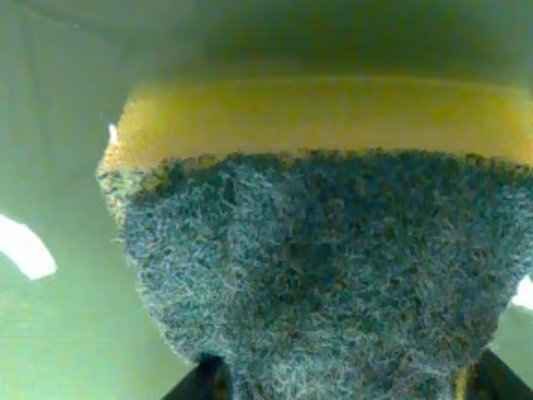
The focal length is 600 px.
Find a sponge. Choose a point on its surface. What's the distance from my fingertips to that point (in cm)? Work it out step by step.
Where the fingertips would meet: pixel (350, 382), depth ≈ 9.5 cm
Sponge: pixel (328, 204), depth ≈ 7.0 cm
Ahead = object depth - fingertip depth = 7.0 - 9.5 = -2.5 cm
Right of the fingertips ≈ -0.2 cm
Down from the fingertips ≈ -3.0 cm
Straight-line distance = sqrt(ahead^2 + right^2 + down^2) = sqrt((-2.5)^2 + (-0.2)^2 + (-3.0)^2) = 3.9 cm
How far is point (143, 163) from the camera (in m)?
0.071
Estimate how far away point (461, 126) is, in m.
0.074
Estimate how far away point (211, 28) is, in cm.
8.2
